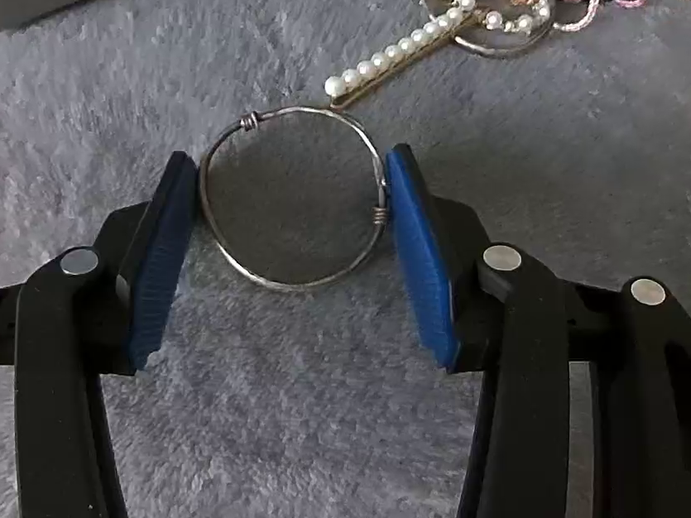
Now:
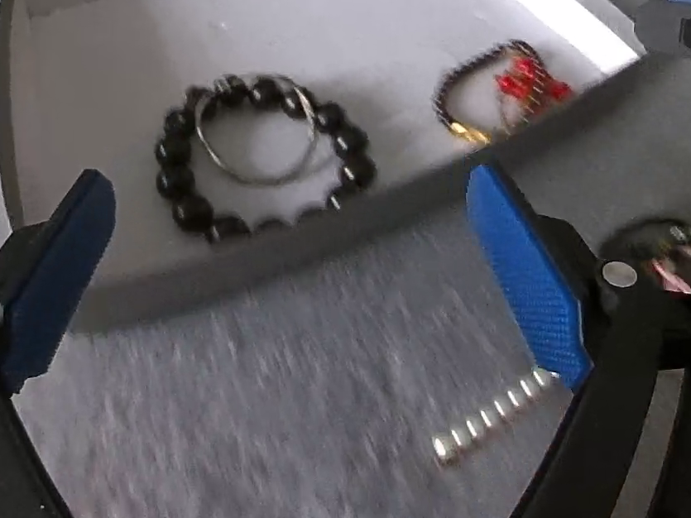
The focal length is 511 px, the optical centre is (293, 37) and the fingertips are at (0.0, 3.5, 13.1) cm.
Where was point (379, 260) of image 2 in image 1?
out of view
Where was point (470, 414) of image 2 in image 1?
[360, 60]
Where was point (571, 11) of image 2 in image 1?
out of view
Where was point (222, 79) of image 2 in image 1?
out of view
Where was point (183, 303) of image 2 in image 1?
out of view
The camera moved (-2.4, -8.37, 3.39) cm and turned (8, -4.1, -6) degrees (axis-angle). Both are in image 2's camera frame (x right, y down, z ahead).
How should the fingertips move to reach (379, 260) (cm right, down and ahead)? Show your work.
Match in image 1: out of view, so can't triangulate
Estimated depth ~ 16.4 cm
Right of the camera ~ 3.0 cm
Down from the camera ~ 7.7 cm
From the fingertips = (right, down, depth) - fingertips = (3.0, 7.7, 16.4) - (0.0, 3.5, 13.1) = (3.0, 4.2, 3.3) cm
Between the fingers? no
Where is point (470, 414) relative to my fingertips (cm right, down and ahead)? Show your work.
Match in image 1: (360, 60)
Lens distortion: too large to triangulate
Estimated depth ~ 11.7 cm
Right of the camera ~ 5.4 cm
Down from the camera ~ 11.5 cm
From the fingertips = (right, down, depth) - fingertips = (5.4, 11.5, 11.7) - (0.0, 3.5, 13.1) = (5.4, 8.0, -1.4) cm
Between the fingers? no
